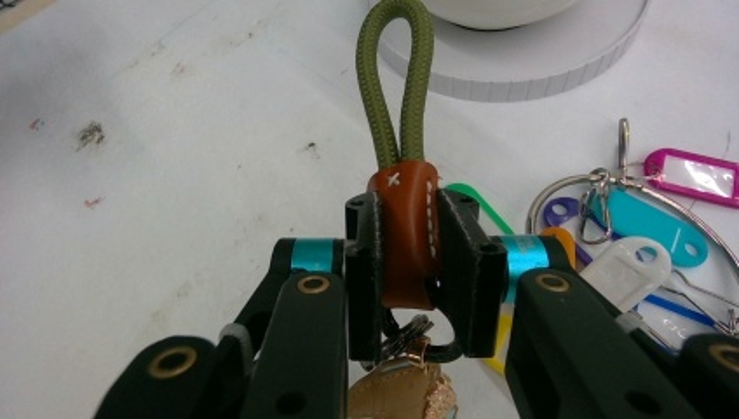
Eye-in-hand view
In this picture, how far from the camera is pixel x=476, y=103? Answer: about 21.2 cm
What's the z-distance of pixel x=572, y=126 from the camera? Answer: about 19.6 cm
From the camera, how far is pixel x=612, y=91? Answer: about 20.2 cm
